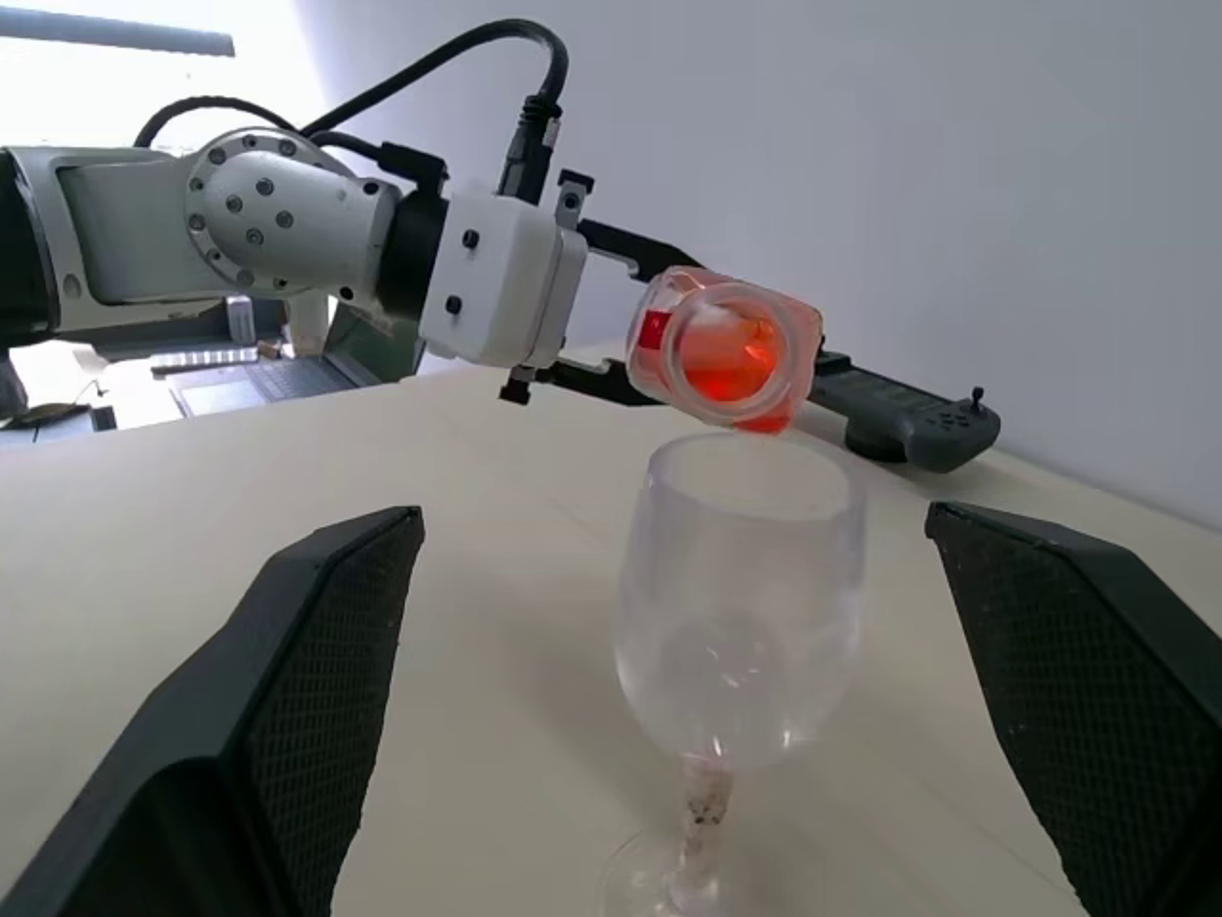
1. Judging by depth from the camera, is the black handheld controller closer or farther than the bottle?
Farther
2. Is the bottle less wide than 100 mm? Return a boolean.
True
